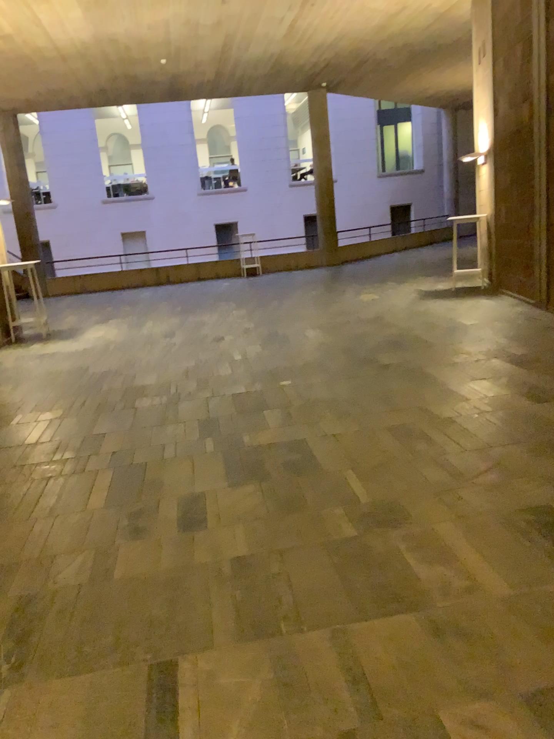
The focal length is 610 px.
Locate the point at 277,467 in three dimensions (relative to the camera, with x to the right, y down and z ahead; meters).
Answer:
(0.01, 0.64, 3.73)

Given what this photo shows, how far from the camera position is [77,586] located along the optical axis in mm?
2658

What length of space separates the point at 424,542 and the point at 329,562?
439 millimetres

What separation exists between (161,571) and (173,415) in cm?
227

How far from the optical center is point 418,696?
1.88m

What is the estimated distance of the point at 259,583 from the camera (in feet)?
8.37

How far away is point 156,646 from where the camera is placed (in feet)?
7.27

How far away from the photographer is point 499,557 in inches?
101

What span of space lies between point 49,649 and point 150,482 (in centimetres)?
147

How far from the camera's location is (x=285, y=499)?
3305 millimetres

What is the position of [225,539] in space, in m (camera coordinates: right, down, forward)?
(-0.24, 0.85, 2.93)

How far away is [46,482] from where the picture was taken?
3846 millimetres

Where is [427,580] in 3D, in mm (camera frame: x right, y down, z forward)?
(603, 872, 2447)

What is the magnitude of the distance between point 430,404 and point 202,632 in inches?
107

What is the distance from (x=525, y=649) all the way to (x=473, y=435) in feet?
6.42

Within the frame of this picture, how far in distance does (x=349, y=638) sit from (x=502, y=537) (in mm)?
935

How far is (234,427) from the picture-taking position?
4.50 metres

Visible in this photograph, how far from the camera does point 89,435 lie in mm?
4633
